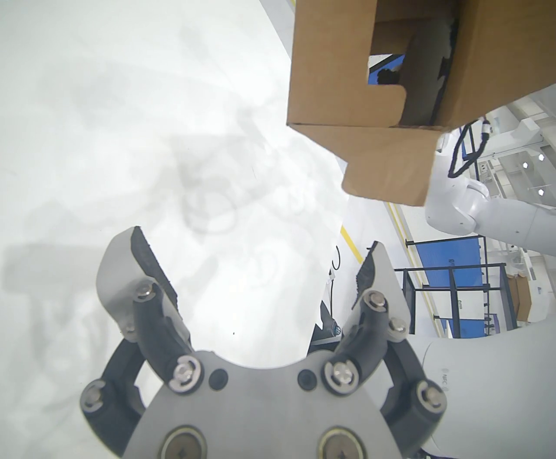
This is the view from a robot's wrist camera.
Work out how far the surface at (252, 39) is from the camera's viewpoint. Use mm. 388
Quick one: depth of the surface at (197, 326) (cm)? 23.4
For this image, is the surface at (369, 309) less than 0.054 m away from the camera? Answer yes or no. no
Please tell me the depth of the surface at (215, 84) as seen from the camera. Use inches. 12.0
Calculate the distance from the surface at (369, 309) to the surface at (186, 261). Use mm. 205
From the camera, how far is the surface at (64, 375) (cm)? 14.4
